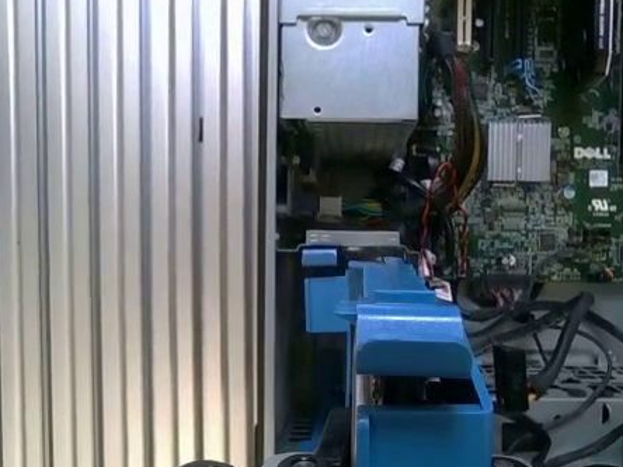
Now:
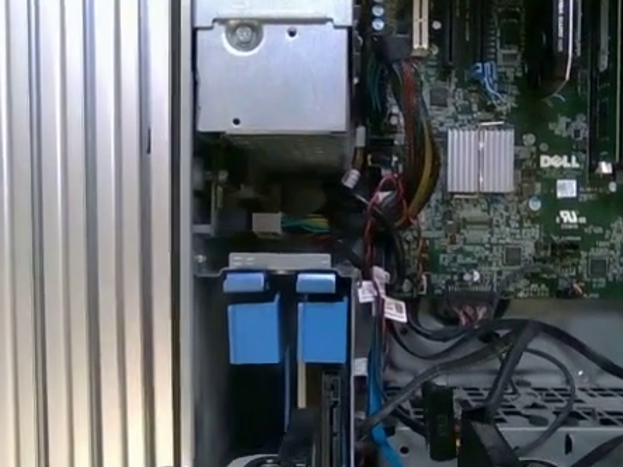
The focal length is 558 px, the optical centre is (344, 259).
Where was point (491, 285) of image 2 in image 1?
[527, 269]
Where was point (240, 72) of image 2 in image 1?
[321, 64]
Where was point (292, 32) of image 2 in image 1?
[369, 29]
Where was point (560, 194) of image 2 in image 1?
[592, 183]
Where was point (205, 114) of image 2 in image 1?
[288, 102]
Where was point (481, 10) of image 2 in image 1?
[521, 9]
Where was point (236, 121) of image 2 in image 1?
[317, 109]
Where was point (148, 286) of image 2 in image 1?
[200, 268]
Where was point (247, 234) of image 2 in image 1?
[308, 217]
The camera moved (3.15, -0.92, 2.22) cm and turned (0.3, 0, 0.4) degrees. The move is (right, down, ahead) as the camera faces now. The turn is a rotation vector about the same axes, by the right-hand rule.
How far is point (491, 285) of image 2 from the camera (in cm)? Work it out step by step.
In image 1: (527, 269)
Lens distortion: small
With the camera's turn undone = (527, 269) rotated by (-0.3, 0, -0.4) degrees = (527, 271)
Parallax in x = 527 − 491 = 36 px
Pixels from centre = 527 − 344 = 183 px
Depth = (focal length × move right − pixels from centre × move ahead) ÷ parallax = (558 × 3.15 − 183 × 2.22) ÷ 36 = (1757.7 − 406.26) ÷ 36 = 1351.44 ÷ 36 = 37.5 cm
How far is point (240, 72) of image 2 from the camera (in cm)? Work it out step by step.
In image 1: (321, 64)
Lens distortion: small
With the camera's turn undone = (321, 64) rotated by (-0.3, 0, -0.4) degrees = (320, 67)
Parallax in x = 320 − 240 = 80 px
Pixels from centre = 320 − 344 = -24 px
Depth = (focal length × move right − pixels from centre × move ahead) ÷ parallax = (558 × 3.15 − (-24) × 2.22) ÷ 80 = (1757.7 − (-53.28)) ÷ 80 = 1810.98 ÷ 80 = 22.6 cm
